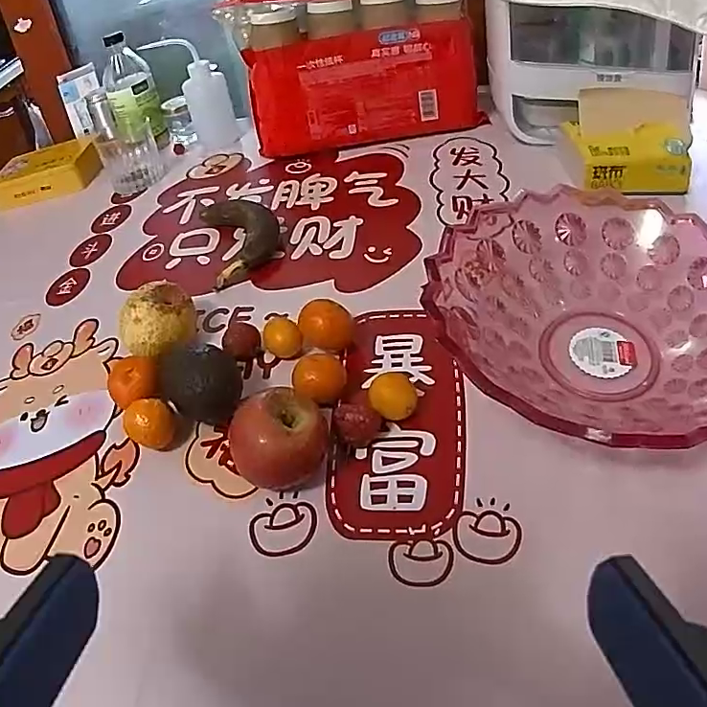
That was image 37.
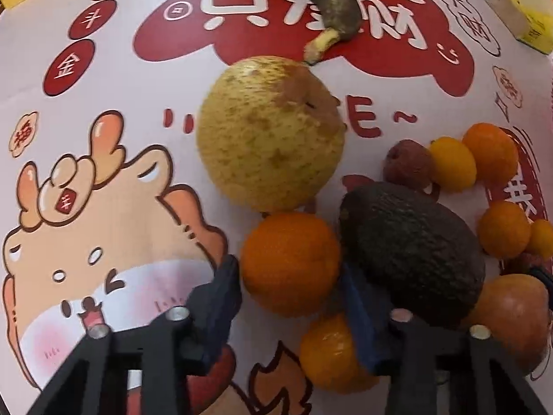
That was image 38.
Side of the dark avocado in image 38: right.
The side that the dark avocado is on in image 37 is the left.
